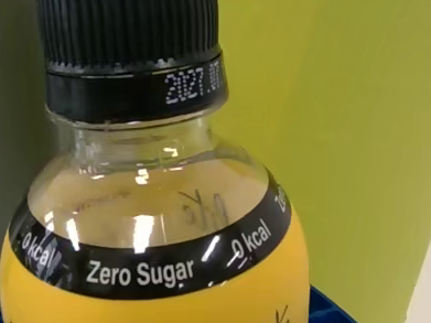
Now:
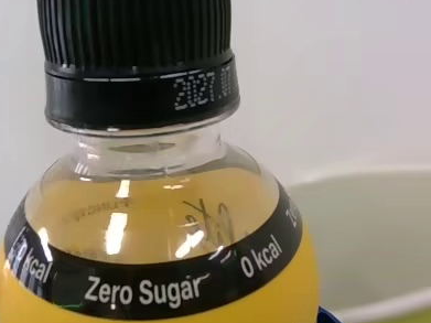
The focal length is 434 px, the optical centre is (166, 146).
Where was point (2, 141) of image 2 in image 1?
out of view
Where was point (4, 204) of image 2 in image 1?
out of view
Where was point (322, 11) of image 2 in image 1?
out of view
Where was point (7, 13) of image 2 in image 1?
out of view
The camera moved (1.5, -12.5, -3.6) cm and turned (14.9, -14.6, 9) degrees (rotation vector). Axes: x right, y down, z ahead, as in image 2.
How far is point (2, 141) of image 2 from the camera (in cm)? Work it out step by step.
Match in image 1: out of view, so can't triangulate
Estimated depth ≈ 45.4 cm
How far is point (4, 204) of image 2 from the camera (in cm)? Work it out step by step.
Match in image 1: out of view, so can't triangulate
Estimated depth ≈ 46.9 cm
